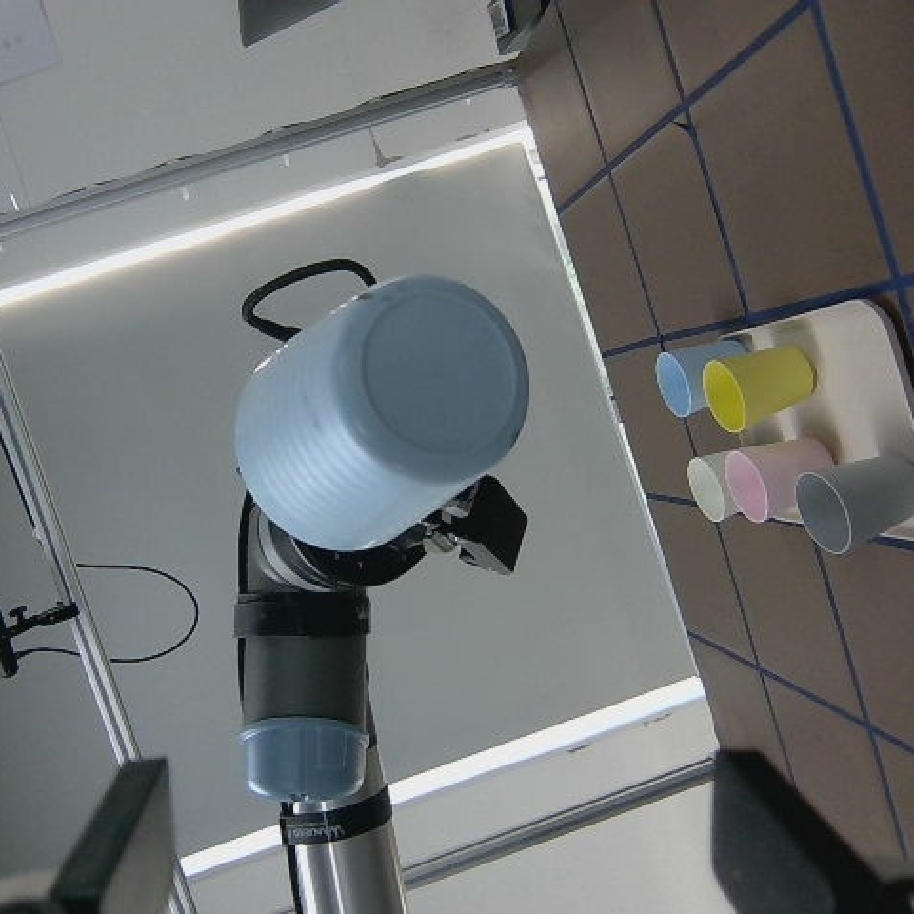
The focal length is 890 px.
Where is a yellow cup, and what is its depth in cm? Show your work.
Location: (755, 385)
Edges: (753, 353), (767, 416)
Apparent size = √((767 - 753)² + (416 - 353)²) = 65 px
True size ≈ 6.4 cm
Depth = focal length × true size / apparent size = 890 × 6.4 / 65 = 87.6 cm
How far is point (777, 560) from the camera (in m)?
1.069
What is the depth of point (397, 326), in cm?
26.0
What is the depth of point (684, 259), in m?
1.059
